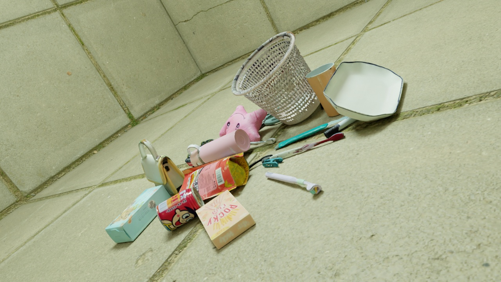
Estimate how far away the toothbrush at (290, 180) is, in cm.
71.9
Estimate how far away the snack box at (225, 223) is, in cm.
71.7
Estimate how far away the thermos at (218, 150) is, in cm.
103.8
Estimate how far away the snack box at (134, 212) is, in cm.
94.1
